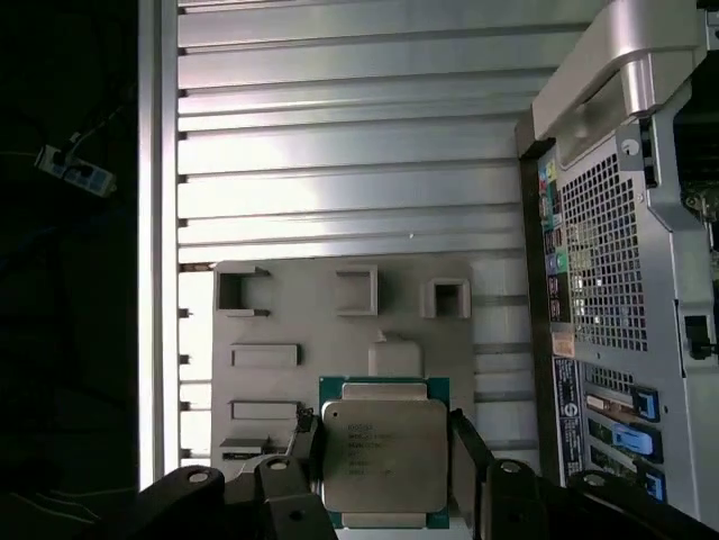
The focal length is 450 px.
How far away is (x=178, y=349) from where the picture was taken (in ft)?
1.27

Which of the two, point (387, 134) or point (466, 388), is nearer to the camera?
point (466, 388)

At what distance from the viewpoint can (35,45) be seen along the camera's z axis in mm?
1290

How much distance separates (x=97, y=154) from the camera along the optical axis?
4.102 ft

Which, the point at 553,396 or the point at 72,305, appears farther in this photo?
the point at 72,305

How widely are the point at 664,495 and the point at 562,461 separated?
0.422 ft

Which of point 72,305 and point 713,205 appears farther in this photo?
point 72,305

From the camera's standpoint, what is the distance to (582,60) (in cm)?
25.1

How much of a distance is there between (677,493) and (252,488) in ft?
0.69

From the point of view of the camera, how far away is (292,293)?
0.38 metres

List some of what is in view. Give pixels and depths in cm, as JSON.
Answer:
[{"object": "grey fixture plate", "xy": [337, 326], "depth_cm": 37.2}, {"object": "cpu", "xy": [382, 455], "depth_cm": 15.2}]

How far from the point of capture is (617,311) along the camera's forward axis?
0.26 metres

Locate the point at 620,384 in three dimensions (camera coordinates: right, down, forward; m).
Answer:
(0.154, 0.062, 0.258)

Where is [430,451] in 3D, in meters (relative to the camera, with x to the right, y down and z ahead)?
(0.025, 0.059, 0.152)

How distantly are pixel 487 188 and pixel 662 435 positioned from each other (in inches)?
8.98

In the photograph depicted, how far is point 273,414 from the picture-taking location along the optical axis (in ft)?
1.19

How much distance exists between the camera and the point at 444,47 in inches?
15.41

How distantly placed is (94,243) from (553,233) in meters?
1.26
